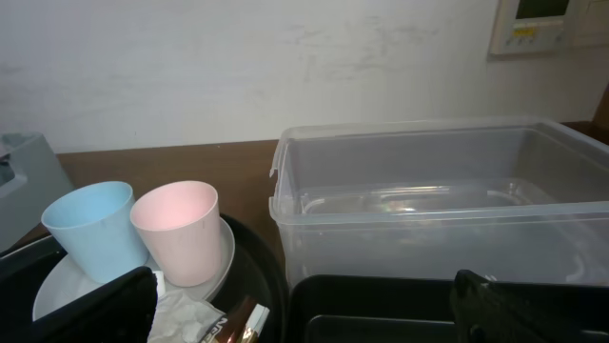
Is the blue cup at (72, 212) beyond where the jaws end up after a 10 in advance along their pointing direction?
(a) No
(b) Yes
a
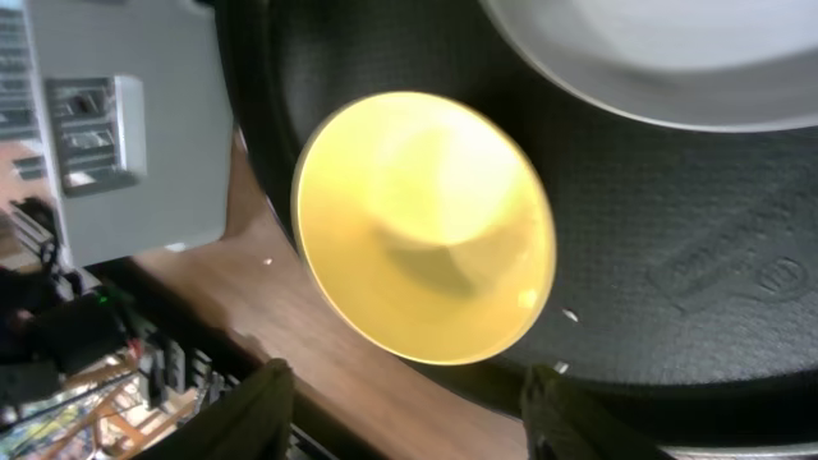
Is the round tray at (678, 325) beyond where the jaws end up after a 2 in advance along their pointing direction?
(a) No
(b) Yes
b
